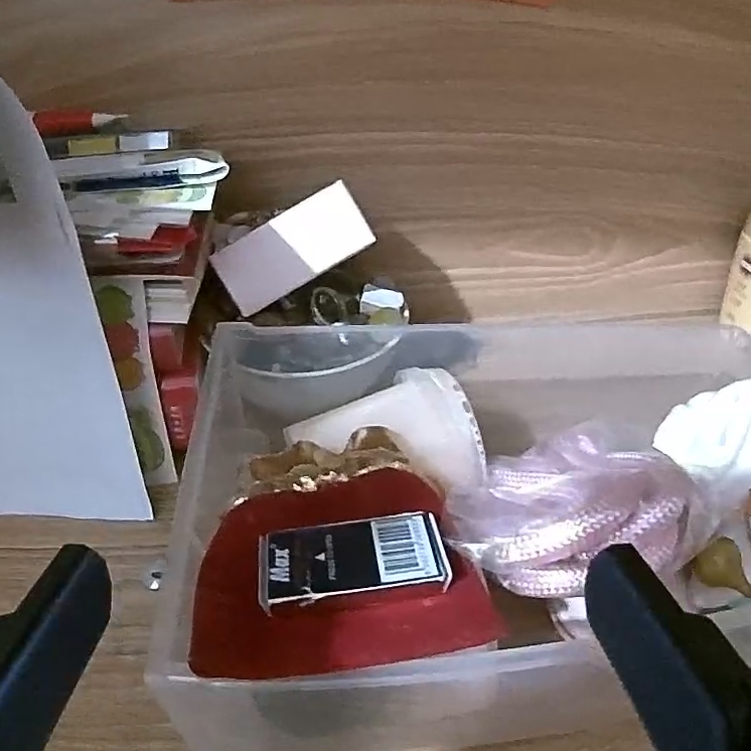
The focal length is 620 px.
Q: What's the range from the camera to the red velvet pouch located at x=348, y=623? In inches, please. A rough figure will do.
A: 6 inches
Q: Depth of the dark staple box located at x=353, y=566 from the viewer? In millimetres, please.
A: 159 millimetres
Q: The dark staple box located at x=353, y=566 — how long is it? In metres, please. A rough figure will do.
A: 0.05 metres
